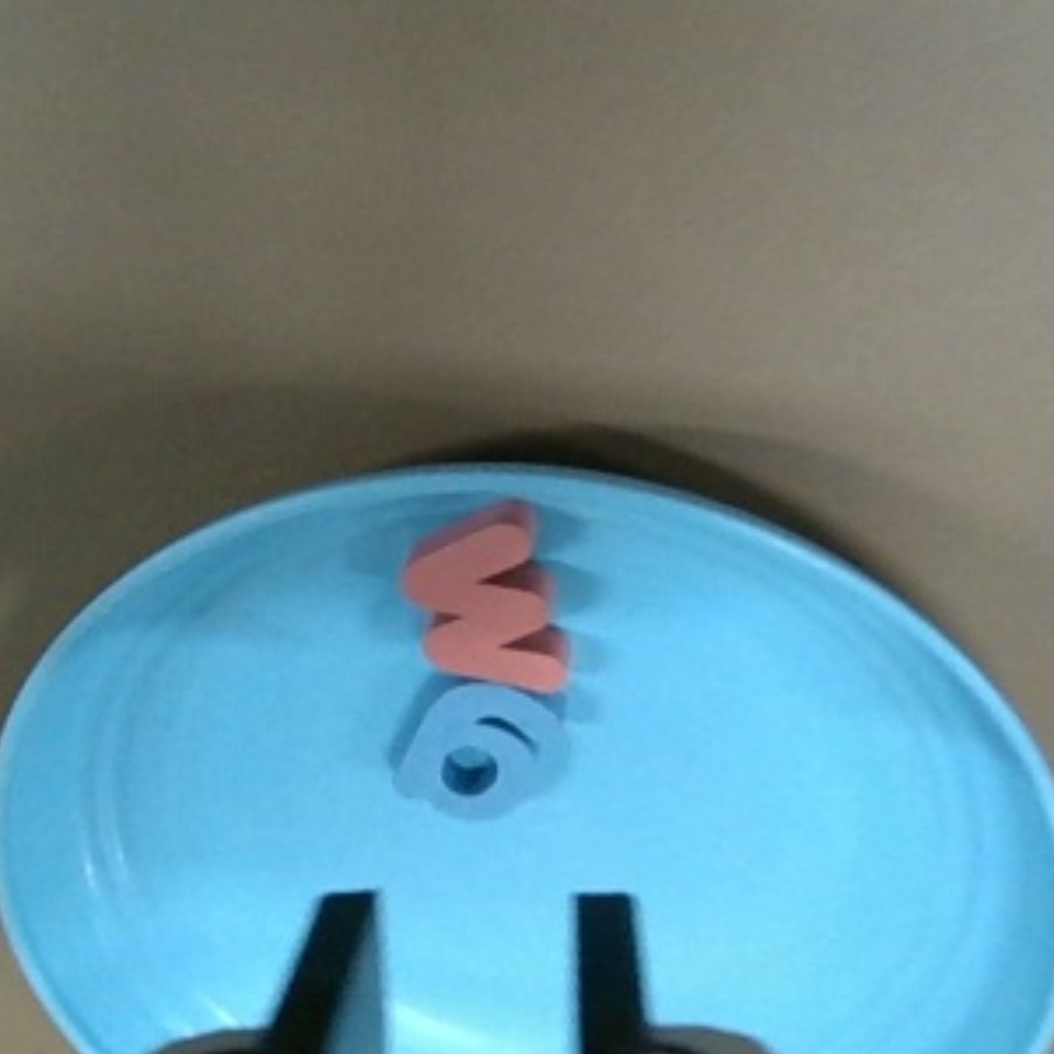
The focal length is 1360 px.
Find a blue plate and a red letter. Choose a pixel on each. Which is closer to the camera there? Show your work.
Blue plate: at (838, 852), depth ≈ 25.5 cm
Red letter: at (488, 600), depth ≈ 22.7 cm
Depths: 22.7 < 25.5
Closer: red letter
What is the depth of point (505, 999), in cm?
28.5
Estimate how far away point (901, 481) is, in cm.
21.9
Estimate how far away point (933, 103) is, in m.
0.190
